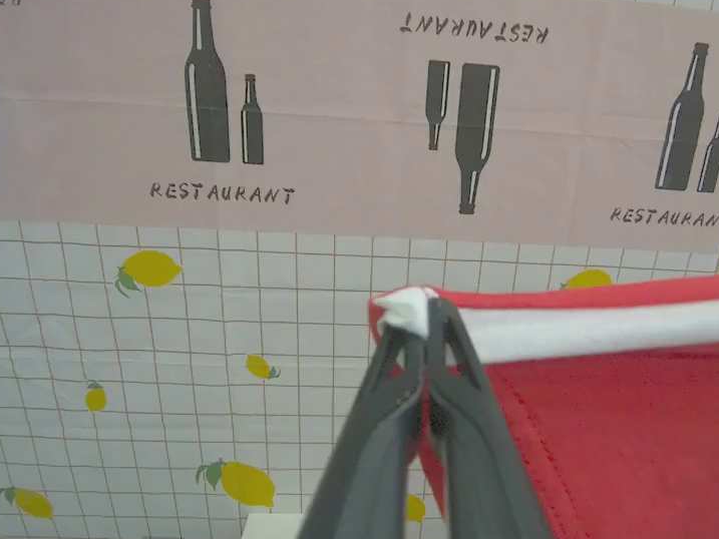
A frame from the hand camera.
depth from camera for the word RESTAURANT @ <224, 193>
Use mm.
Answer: 614
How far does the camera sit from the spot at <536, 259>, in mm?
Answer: 639
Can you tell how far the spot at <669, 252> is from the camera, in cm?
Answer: 63.3
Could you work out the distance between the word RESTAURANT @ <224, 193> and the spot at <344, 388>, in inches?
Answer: 12.2
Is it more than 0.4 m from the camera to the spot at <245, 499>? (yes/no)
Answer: yes
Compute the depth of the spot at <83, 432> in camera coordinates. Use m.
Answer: 0.733
